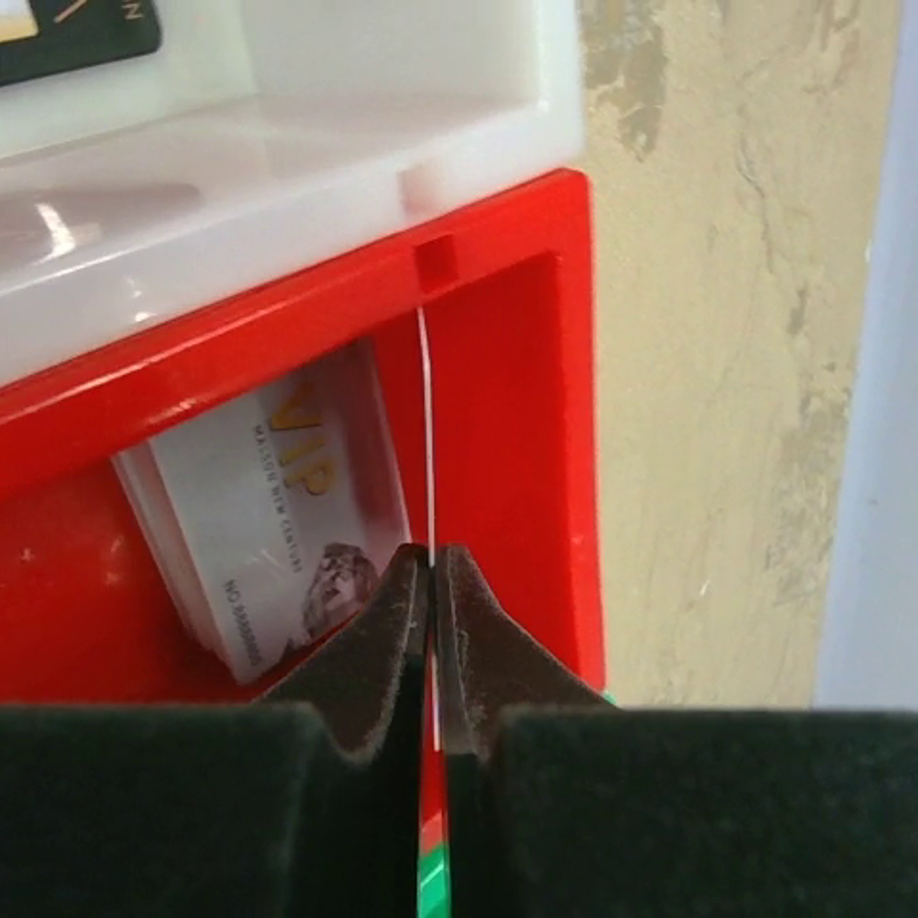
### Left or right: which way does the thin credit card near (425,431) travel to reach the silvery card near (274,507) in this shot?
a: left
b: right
a

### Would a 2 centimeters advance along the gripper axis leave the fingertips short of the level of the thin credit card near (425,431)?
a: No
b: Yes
b

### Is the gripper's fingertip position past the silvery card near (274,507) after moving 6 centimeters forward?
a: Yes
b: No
a

